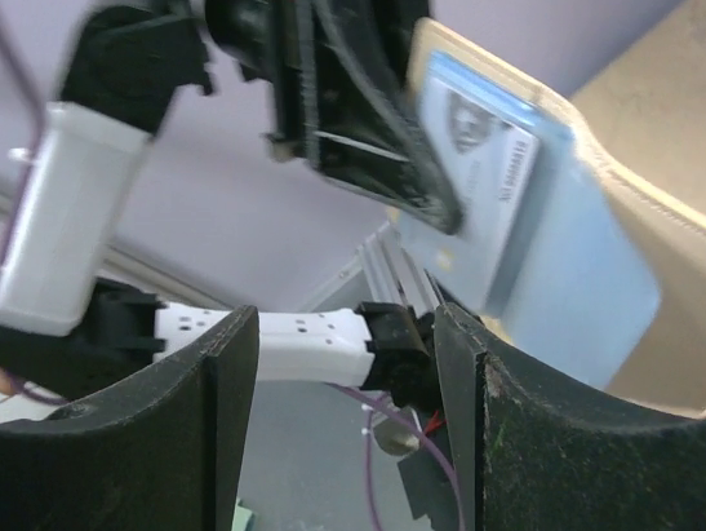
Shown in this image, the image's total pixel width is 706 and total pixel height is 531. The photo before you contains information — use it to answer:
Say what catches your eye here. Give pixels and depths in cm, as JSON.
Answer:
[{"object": "printed card", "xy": [482, 156], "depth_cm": 18.3}]

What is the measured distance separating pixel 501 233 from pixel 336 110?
0.313 ft

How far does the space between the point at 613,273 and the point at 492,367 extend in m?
0.079

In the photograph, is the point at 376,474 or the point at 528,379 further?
the point at 376,474

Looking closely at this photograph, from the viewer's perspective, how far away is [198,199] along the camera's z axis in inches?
27.45

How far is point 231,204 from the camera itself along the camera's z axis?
0.713 metres

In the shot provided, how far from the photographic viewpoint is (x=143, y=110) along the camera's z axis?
0.924 ft

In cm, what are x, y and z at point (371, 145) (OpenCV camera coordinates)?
(0.8, -5.3, 22.2)

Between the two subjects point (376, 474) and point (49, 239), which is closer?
point (49, 239)

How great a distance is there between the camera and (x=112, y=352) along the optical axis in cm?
38.4

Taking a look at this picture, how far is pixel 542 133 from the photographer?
16.0 centimetres

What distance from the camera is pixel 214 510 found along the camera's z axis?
0.331 feet

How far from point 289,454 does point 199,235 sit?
1.112ft

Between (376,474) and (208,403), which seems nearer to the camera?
(208,403)

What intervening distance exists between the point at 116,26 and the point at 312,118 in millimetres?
122

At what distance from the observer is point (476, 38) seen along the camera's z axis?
61.1cm

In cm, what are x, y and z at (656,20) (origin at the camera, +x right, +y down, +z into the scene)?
(38.2, -30.9, 62.9)

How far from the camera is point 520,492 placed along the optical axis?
0.252 feet
